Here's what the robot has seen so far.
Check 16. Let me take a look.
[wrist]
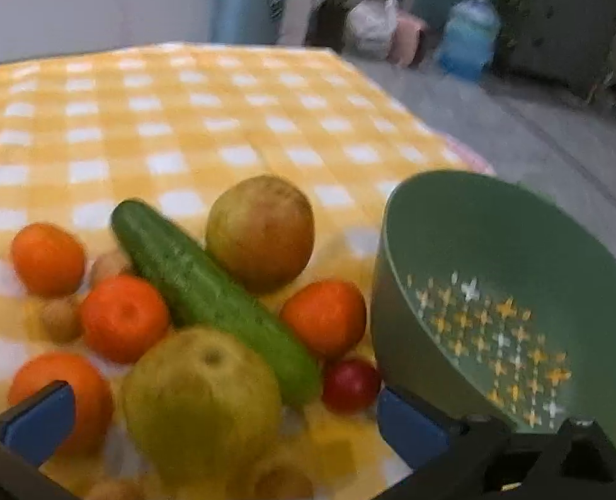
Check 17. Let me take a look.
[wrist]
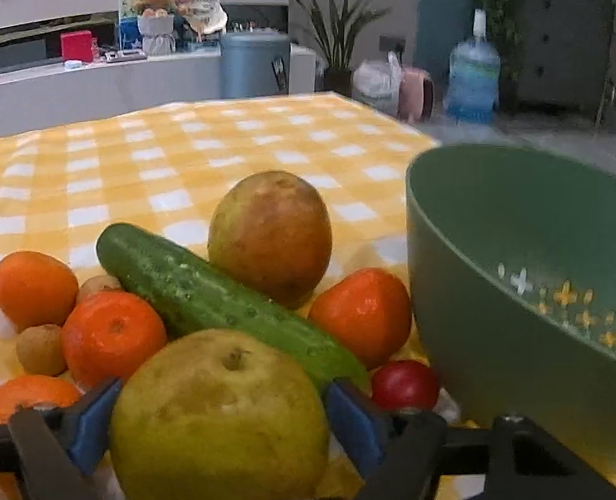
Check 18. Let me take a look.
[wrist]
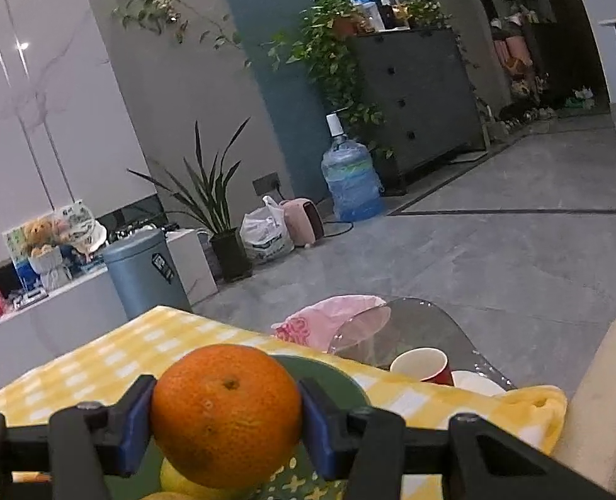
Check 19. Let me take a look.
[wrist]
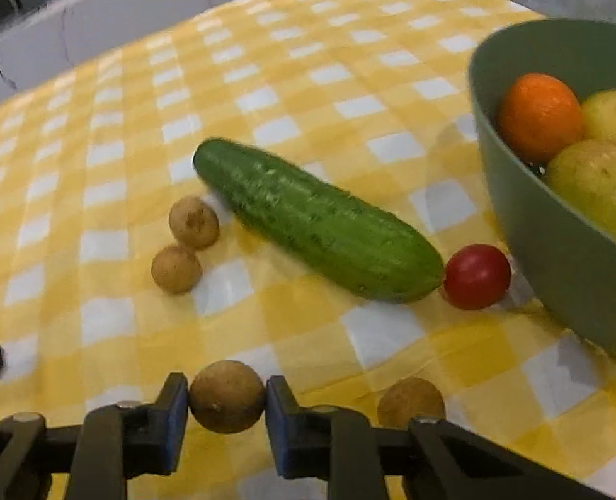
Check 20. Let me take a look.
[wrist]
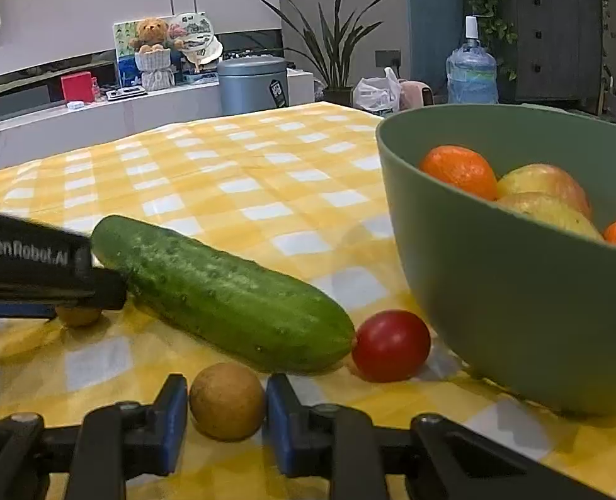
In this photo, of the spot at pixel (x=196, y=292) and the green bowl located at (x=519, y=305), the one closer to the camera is the green bowl located at (x=519, y=305).
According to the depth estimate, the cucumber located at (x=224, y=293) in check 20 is 173 millimeters from the camera.
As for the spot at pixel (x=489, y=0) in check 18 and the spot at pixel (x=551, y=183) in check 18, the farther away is the spot at pixel (x=489, y=0) in check 18.
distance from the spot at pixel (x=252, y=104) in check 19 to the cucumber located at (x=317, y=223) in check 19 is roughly 176 millimeters
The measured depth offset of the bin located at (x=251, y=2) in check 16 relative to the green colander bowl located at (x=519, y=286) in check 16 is 1092 millimeters.
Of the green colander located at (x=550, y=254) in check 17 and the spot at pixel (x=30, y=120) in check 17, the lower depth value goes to the green colander located at (x=550, y=254) in check 17.
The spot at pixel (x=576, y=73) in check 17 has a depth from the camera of 2603 millimeters.
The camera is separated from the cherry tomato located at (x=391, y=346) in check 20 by 164 millimeters.
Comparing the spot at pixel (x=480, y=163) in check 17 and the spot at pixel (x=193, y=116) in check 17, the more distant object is the spot at pixel (x=193, y=116) in check 17.
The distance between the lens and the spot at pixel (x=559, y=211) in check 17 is 262 millimeters.
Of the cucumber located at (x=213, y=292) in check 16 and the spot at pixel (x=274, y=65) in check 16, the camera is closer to the cucumber located at (x=213, y=292) in check 16.
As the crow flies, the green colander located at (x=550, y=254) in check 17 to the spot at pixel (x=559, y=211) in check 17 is 28 millimeters.
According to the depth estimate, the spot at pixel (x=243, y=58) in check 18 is 2419 millimeters from the camera.
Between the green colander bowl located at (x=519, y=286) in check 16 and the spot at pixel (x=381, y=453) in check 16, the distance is 171 millimeters.
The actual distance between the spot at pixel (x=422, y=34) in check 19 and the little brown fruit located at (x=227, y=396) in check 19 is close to 371 millimeters.
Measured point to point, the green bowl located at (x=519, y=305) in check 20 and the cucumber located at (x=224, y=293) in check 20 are 103 millimeters apart.
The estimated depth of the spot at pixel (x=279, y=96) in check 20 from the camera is 1583 millimeters.
